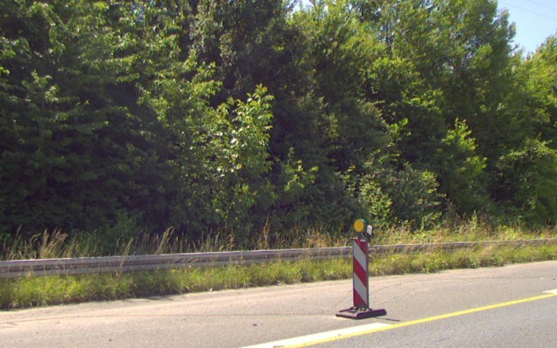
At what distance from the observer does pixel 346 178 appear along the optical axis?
76.8ft

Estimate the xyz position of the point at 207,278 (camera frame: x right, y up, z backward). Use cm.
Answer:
(-156, -216, -1313)

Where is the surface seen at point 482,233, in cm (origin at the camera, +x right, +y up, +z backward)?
(723, -209, -2276)

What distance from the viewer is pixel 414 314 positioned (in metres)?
9.65

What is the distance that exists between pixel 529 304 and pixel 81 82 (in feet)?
37.5

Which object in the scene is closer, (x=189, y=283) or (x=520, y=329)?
(x=520, y=329)

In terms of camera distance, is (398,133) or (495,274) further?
(398,133)

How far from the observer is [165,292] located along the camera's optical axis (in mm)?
12281

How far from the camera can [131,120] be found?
17.1 meters

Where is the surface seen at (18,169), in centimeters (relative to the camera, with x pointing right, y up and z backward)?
(-673, 13, -1548)

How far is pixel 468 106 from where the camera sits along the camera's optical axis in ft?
115

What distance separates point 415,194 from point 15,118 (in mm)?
14925

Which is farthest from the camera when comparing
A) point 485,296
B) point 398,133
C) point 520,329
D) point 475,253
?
point 398,133

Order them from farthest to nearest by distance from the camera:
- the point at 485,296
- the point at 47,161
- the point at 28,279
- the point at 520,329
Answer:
the point at 47,161
the point at 485,296
the point at 28,279
the point at 520,329

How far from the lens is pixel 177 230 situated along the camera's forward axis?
18.3 metres

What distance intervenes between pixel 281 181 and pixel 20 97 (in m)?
9.18

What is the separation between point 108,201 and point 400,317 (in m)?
9.49

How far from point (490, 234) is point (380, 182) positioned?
4.28m

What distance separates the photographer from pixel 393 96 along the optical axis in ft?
96.2

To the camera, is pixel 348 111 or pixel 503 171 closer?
pixel 348 111

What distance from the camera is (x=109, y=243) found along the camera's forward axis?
47.4 ft

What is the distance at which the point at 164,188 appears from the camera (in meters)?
15.6

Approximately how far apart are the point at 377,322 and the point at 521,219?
75.1 ft
